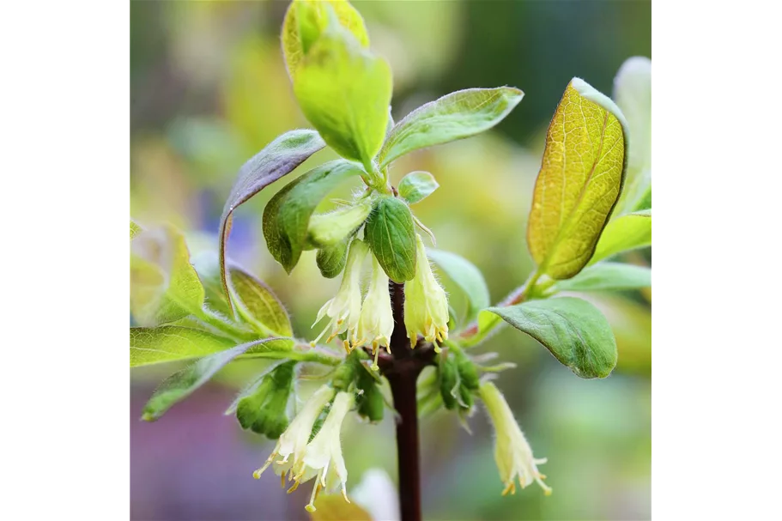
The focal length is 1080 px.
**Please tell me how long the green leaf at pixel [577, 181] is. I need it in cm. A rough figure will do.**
~3 cm

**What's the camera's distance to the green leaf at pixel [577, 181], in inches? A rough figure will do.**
~6 in

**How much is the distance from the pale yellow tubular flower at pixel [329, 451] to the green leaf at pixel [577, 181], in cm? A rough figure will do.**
~5 cm

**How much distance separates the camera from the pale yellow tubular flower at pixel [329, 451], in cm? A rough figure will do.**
~15 cm

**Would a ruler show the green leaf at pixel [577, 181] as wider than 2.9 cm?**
no

